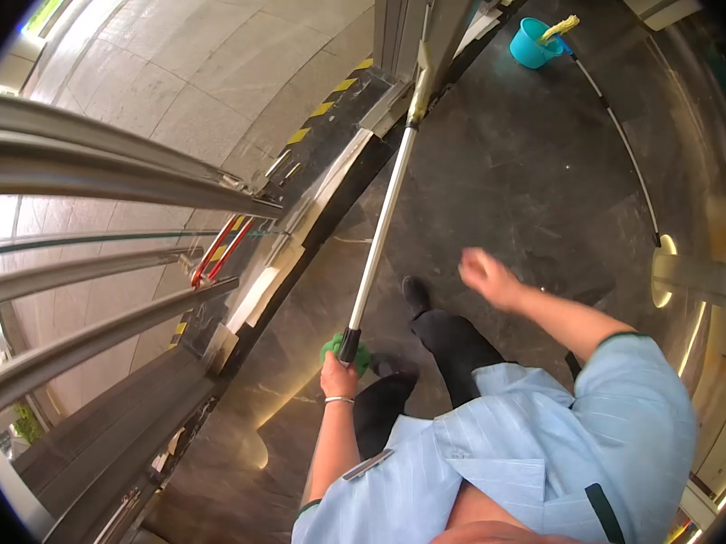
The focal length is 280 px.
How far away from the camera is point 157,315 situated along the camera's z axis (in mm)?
329

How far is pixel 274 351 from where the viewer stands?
1222mm

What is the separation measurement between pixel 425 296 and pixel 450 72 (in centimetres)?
108.2

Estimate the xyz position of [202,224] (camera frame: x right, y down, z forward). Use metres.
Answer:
(-0.759, -0.226, 1.146)

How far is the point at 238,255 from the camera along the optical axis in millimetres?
1114

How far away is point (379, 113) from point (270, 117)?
0.50 meters

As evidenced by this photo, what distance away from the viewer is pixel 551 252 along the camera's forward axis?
44.91 inches

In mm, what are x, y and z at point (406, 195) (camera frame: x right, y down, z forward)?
(177, -310, 1095)

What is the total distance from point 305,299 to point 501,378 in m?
0.89

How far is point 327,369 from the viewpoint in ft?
1.85

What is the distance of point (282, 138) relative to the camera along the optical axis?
3.626 feet

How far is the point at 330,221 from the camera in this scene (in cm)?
113.2

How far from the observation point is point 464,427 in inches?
10.33

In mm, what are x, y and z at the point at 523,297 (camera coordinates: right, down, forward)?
(274, 43, 418)

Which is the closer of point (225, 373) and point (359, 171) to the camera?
point (359, 171)

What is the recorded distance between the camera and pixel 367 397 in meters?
0.70

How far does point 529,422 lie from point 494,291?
0.28 meters

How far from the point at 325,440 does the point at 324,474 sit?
6.7 cm

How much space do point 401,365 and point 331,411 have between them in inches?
29.73
